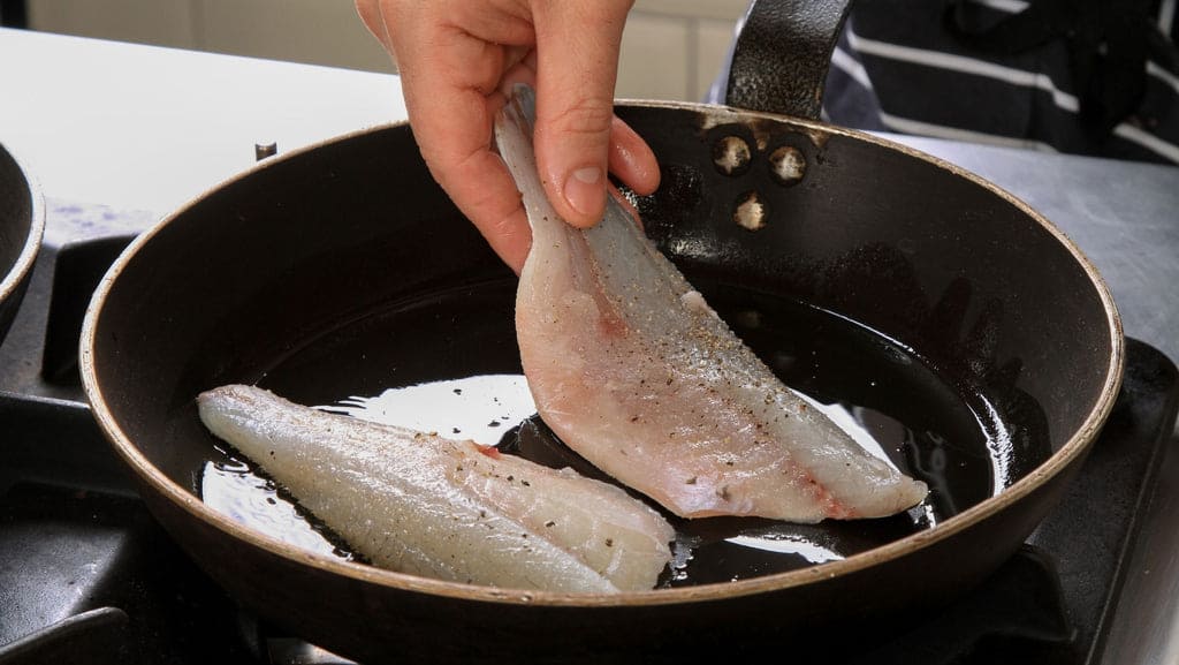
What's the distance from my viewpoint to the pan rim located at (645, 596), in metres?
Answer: 0.449
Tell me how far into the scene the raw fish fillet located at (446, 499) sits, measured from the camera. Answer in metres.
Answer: 0.575
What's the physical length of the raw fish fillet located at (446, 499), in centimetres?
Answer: 15.1
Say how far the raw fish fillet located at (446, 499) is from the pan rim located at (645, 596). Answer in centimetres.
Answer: 13.9
